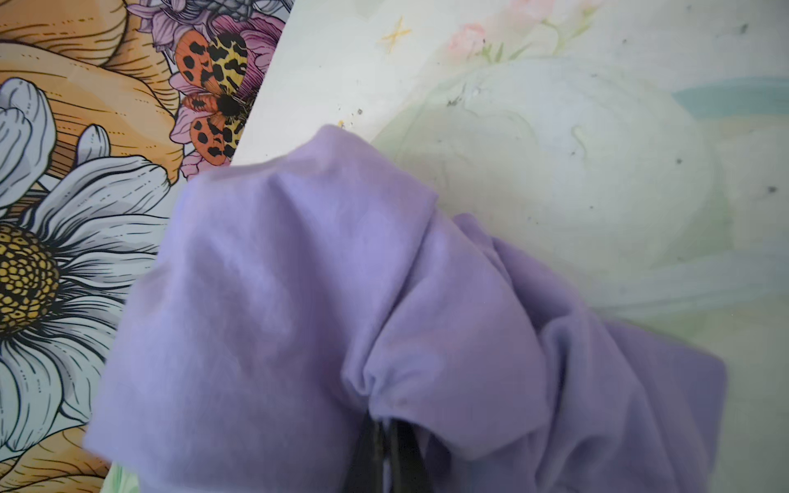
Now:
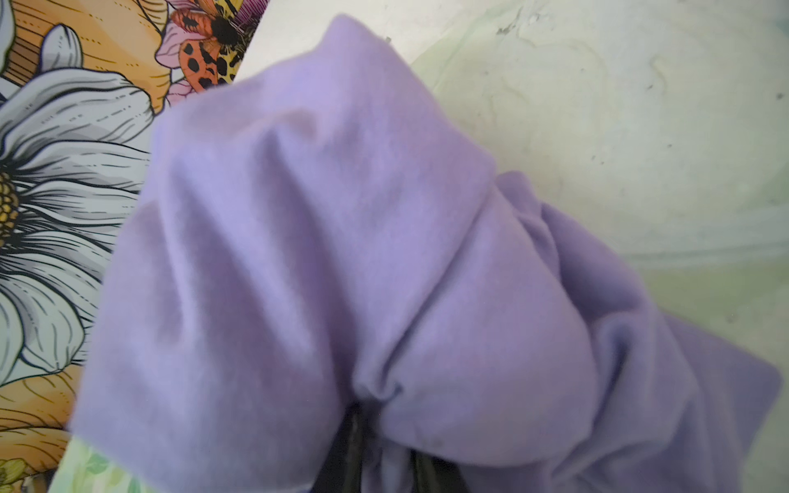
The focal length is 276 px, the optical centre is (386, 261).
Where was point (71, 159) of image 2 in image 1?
[101, 233]
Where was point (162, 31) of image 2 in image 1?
[175, 115]
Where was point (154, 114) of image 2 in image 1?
[170, 184]
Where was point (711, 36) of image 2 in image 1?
[619, 107]
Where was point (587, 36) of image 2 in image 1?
[519, 108]
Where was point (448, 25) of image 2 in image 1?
[408, 98]
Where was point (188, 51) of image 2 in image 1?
[197, 127]
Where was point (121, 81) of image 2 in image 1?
[142, 162]
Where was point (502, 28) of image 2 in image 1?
[451, 100]
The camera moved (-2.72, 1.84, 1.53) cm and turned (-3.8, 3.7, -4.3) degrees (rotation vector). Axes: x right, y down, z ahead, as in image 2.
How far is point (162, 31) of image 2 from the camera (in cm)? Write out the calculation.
Same point in image 1: (175, 115)
Lens distortion: small, but non-square pixels can throw off triangulation
Depth by eye: about 28.1 cm
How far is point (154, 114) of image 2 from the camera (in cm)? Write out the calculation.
Same point in image 1: (170, 184)
Lens distortion: small, but non-square pixels can throw off triangulation
Depth by eye: about 29.8 cm
